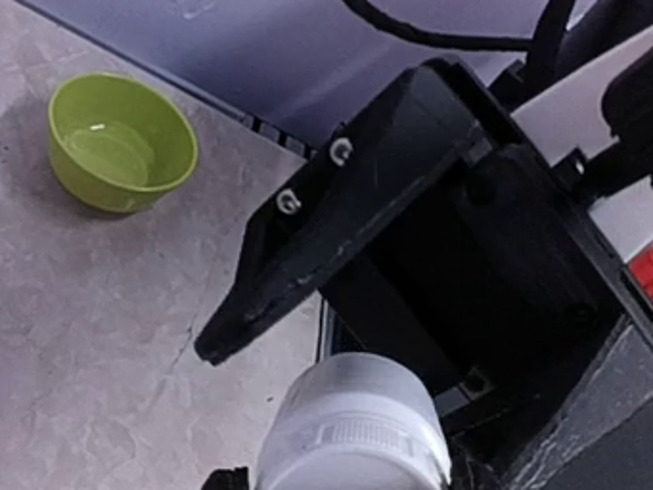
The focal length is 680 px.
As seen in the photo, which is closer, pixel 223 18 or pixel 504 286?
pixel 504 286

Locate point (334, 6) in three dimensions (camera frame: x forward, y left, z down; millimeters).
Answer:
(624, -7, -229)

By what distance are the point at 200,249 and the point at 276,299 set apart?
0.377m

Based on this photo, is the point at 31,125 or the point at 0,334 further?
the point at 31,125

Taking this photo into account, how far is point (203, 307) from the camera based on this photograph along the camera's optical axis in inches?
18.48

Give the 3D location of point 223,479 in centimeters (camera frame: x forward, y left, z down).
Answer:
(9.2, 1.5, 3.4)

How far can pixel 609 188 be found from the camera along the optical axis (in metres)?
0.162

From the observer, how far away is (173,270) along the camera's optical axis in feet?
1.553

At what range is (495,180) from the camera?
15.0cm

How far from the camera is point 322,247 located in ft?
0.424

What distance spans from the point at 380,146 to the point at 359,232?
0.023 meters

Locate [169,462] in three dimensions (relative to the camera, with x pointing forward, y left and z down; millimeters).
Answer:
(382, 92, 130)

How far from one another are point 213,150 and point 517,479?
493mm

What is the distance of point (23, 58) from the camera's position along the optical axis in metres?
0.510

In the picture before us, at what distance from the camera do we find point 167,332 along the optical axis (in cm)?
43.9

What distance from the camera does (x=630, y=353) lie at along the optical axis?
0.473ft

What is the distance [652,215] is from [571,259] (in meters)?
0.033

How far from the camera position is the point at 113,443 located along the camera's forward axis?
370 mm

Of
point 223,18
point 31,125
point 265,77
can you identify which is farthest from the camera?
point 265,77

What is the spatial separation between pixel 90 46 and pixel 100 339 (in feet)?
0.962

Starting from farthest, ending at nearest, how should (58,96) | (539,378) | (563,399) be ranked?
(58,96) → (539,378) → (563,399)

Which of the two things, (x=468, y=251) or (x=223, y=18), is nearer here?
(x=468, y=251)

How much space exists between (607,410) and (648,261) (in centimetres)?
69.8
